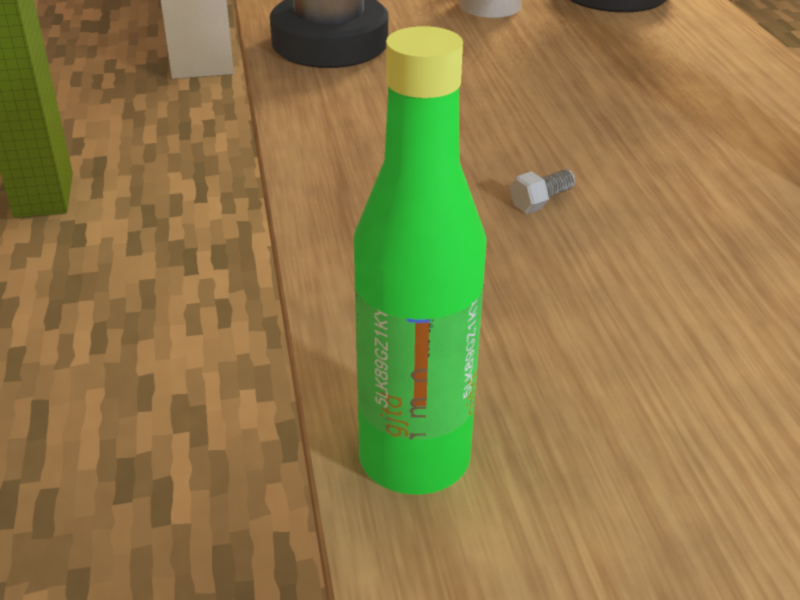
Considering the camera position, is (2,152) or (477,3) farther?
(2,152)

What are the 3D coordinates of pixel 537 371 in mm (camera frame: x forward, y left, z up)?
(577, -81, -42)

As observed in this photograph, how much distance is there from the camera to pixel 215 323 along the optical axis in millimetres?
1593

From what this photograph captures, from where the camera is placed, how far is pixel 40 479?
1323 millimetres

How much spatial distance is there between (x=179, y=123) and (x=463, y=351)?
1815 millimetres

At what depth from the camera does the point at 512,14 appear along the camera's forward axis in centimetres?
102.2

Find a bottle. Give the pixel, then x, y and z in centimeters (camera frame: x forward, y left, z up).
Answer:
(419, 278), at (41.8, -0.8, 0.9)

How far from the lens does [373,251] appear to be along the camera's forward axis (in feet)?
1.387

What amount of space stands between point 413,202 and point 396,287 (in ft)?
0.128

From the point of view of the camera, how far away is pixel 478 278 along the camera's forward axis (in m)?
0.437

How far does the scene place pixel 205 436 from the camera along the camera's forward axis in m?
1.390

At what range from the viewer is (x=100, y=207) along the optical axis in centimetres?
187.0

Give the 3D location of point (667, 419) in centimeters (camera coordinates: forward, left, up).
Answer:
(54.6, -14.9, -6.7)

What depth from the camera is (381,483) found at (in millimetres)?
505

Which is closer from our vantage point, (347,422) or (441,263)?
(441,263)

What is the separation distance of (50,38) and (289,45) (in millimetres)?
1842

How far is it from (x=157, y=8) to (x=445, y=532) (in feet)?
8.131
